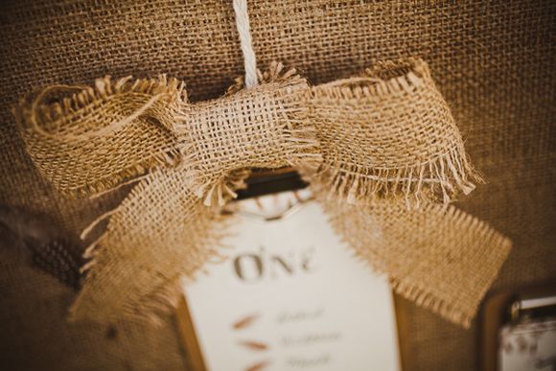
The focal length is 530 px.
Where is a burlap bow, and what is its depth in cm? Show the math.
Position in the image: (266, 125)
Edges: (35, 163), (469, 190)
Apparent span = sqrt((469 - 35)**2 + (190 - 163)**2) = 435 px
Real span ~ 18.6 cm
Depth = focal length * real span / apparent span = 530 * 18.6 / 435 = 22.7 cm
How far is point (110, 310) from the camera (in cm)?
29.0
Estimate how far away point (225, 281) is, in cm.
30.3
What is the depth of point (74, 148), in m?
0.212
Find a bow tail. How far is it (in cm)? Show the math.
Position in the image: (425, 252)
Edges: (325, 208), (492, 281)
Apparent span = sqrt((492 - 325)**2 + (281 - 208)**2) = 182 px
Real span ~ 9.5 cm
Depth = focal length * real span / apparent span = 530 * 9.5 / 182 = 27.7 cm
